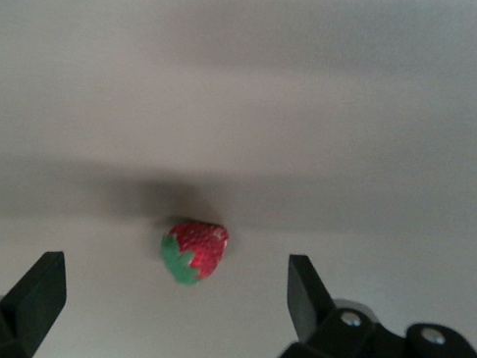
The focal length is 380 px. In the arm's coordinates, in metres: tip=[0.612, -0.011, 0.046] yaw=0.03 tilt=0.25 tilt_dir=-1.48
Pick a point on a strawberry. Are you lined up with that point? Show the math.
Strawberry: at (193, 245)
Going straight down, the gripper lands at: (183, 202)
Offset right in the image ≈ 0.005 m
Offset up in the image ≈ -0.013 m
Image right, in the arm's axes = (cos(yaw), sin(yaw)) = (cos(0.03), sin(0.03)) = (1.000, 0.030)
Image up, in the arm's axes = (-sin(yaw), cos(yaw)) = (-0.030, 1.000)
Move = offset right · image right + offset up · image up = 0.005 · (1.000, 0.030) + (-0.013) · (-0.030, 1.000) = (0.005, -0.013) m
Goal = tip + move = (0.612, -0.011) + (0.005, -0.013) = (0.617, -0.024) m
Distance to move = √(0.005² + (-0.013)²) = 0.014 m
Lined up (within 0.02 m)? 0.014 < 0.02, so yes
